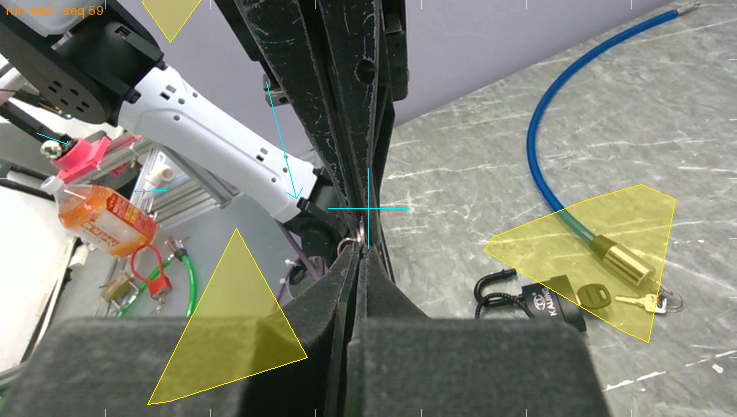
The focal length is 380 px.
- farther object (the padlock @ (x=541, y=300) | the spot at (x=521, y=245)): spot at (x=521, y=245)
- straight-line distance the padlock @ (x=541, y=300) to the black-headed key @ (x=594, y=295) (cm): 5.0
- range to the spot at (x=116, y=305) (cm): 68.7
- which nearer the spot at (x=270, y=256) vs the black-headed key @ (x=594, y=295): black-headed key @ (x=594, y=295)
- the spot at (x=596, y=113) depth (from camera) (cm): 53.7
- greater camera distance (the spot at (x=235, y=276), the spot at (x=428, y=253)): spot at (x=235, y=276)
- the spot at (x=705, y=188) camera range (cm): 41.2
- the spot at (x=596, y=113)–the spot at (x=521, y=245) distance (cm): 24.3
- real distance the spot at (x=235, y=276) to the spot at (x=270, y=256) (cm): 6.9
